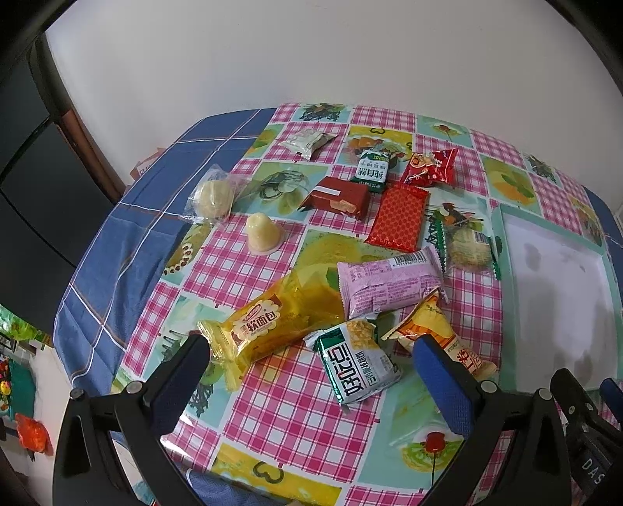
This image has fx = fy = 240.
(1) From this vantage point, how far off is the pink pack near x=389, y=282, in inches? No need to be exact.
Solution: Close to 8in.
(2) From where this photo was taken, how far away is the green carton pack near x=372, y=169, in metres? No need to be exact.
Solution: About 0.29m from the camera.
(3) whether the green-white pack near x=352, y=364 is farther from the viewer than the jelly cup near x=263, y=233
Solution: no
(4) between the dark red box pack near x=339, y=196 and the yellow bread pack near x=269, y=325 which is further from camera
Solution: The farther one is the dark red box pack.
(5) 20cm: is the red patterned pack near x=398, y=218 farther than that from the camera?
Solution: yes
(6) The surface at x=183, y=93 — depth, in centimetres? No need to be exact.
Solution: Estimated at 50cm.
